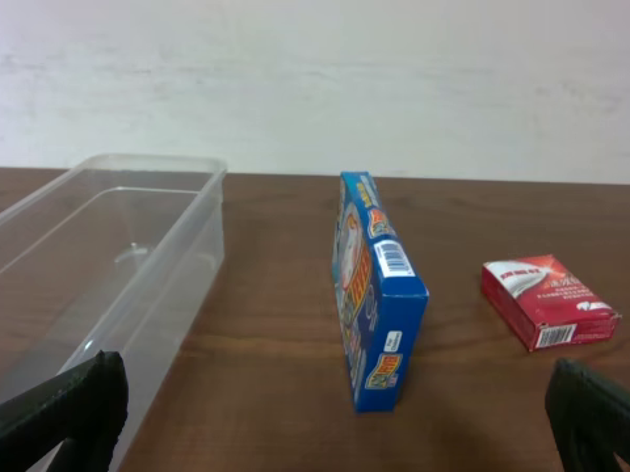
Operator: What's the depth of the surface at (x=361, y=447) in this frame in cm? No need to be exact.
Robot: 26 centimetres.
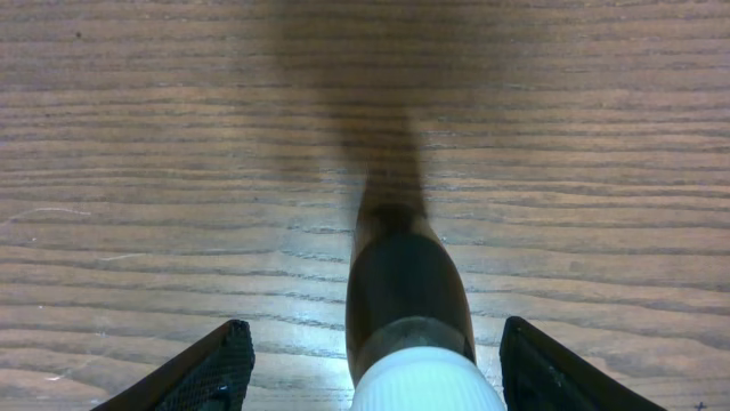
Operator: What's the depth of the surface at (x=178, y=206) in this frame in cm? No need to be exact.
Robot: 16 centimetres.
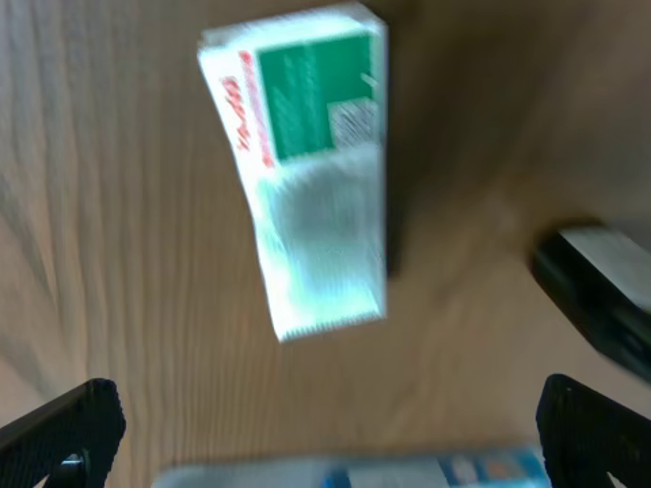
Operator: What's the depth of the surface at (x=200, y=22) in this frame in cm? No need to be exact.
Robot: 14 centimetres.
